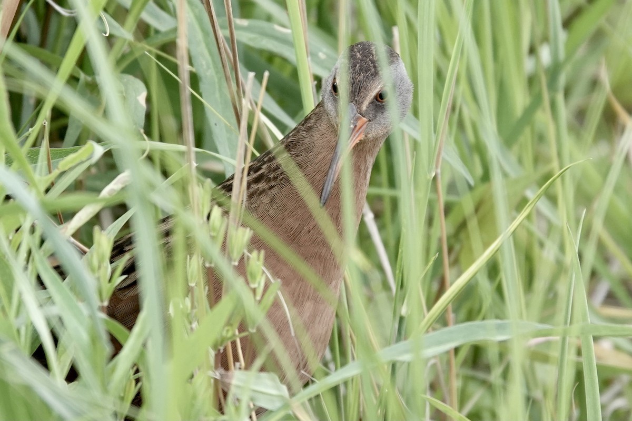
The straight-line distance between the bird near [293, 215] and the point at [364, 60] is 50 millimeters.
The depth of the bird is 361 millimeters.
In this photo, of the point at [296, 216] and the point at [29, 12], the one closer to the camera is the point at [296, 216].
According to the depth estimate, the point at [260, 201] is 364 millimeters from the camera.
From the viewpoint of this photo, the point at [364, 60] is 369 millimeters away.
